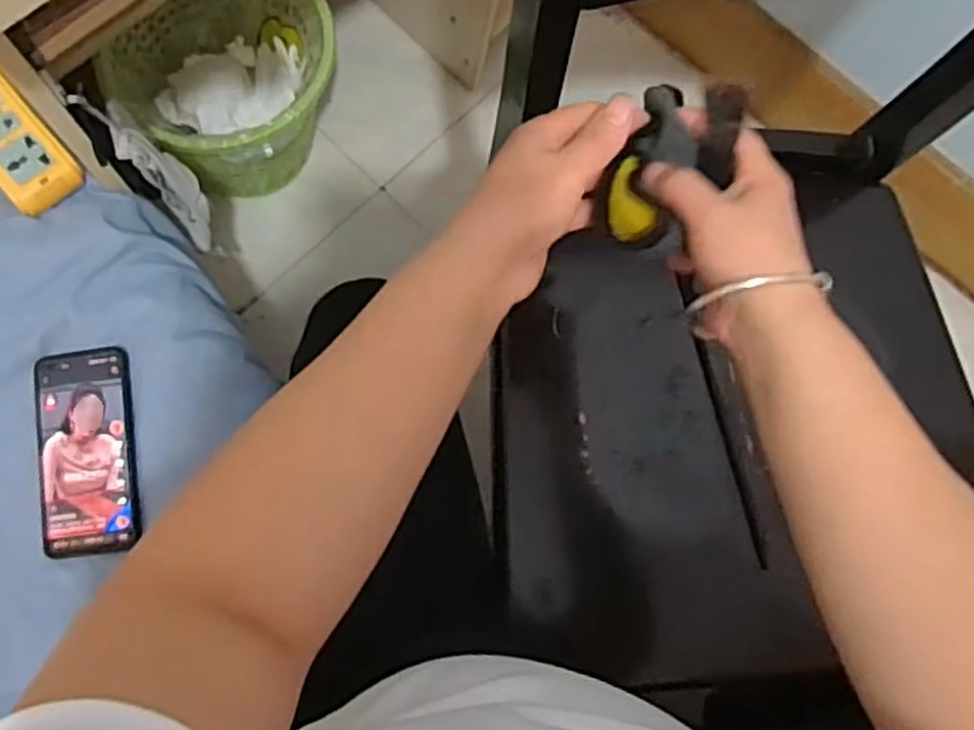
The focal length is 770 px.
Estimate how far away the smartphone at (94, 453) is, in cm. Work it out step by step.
Opposite edges: (78, 351), (94, 555)
Actual span parallel to the image plane: about 15.6 cm
Apparent span = sqrt((94 - 78)^2 + (555 - 351)^2) = 205 px
Depth = focal length * actual span / apparent span = 770 * 15.6 / 205 = 58.6 cm
